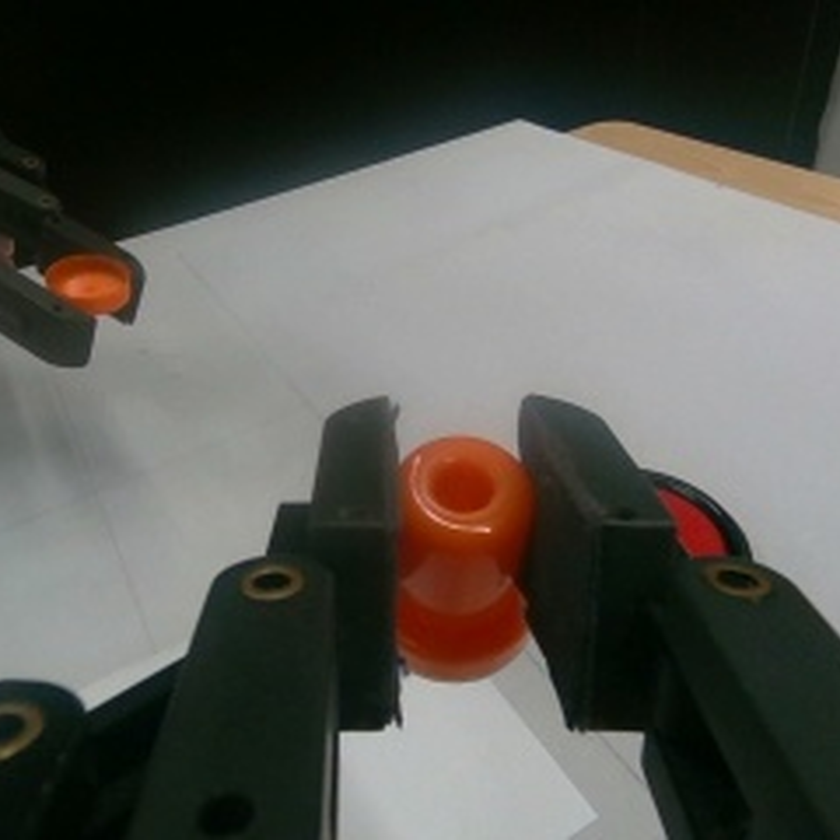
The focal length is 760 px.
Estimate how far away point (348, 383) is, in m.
0.336
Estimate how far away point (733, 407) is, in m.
0.291
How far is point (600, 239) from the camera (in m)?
0.420
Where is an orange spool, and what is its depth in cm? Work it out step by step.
Position in the image: (467, 484)
Edges: (467, 439), (467, 677)
Size in pixels = 677 − 439 = 238 px
Real size ≈ 3.0 cm
Depth = focal length × real size / size in pixels = 760 × 3.0 / 238 = 9.6 cm
